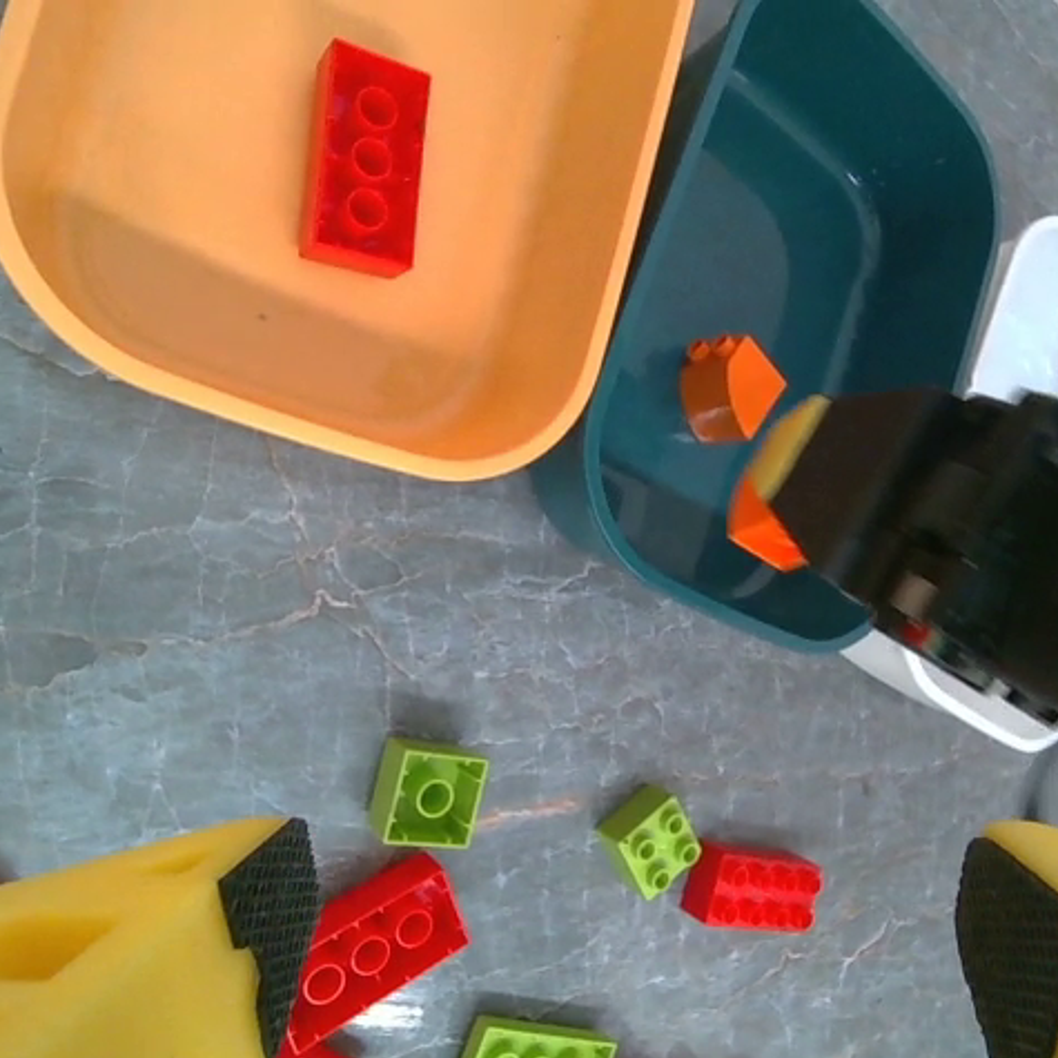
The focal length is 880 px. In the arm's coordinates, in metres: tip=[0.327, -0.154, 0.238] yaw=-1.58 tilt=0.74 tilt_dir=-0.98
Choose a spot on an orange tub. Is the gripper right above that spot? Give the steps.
Orange tub: at (148, 335)
Going straight down, the gripper lands at: (218, 620)
Error right in the image ≈ -0.017 m
Error up in the image ≈ 0.088 m
Image right, in the arm's axes = (cos(yaw), sin(yaw)) = (cos(-1.58), sin(-1.58)) = (-0.009, -1.000)
Image up, in the arm's axes = (-sin(yaw), cos(yaw)) = (1.000, -0.009)
Move = error right · image right + error up · image up = -0.017 · (-0.009, -1.000) + 0.088 · (1.000, -0.009) = (0.088, 0.016) m
New position = tip + move = (0.327, -0.154) + (0.088, 0.016) = (0.415, -0.138) m
Length of the move = √(0.088² + 0.016²) = 0.089 m
Lined up (within 0.02 m)? 0.089 ≥ 0.02, so no
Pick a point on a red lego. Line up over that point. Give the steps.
Red lego: at (366, 161)
Going straight down, the gripper lands at: (218, 620)
Error right in the image ≈ 0.044 m
Error up in the image ≈ 0.143 m
Image right, in the arm's axes = (cos(yaw), sin(yaw)) = (cos(-1.58), sin(-1.58)) = (-0.009, -1.000)
Image up, in the arm's axes = (-sin(yaw), cos(yaw)) = (1.000, -0.009)
Move = error right · image right + error up · image up = 0.044 · (-0.009, -1.000) + 0.143 · (1.000, -0.009) = (0.143, -0.045) m
New position = tip + move = (0.327, -0.154) + (0.143, -0.045) = (0.470, -0.199) m
Length of the move = √(0.143² + (-0.045)²) = 0.150 m
Lined up before the move (within 0.02 m)? 0.150 ≥ 0.02, so no
